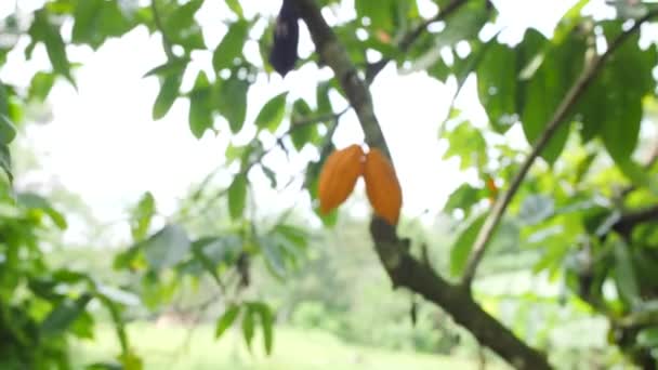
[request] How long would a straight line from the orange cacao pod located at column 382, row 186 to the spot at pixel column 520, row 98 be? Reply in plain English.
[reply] The spot at pixel column 520, row 98 lies at a distance from the orange cacao pod located at column 382, row 186 of about 0.43 m.
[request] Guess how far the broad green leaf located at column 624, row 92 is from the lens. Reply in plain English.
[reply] In camera coordinates, the broad green leaf located at column 624, row 92 has a depth of 2.42 m.
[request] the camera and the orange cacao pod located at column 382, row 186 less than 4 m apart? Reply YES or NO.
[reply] YES
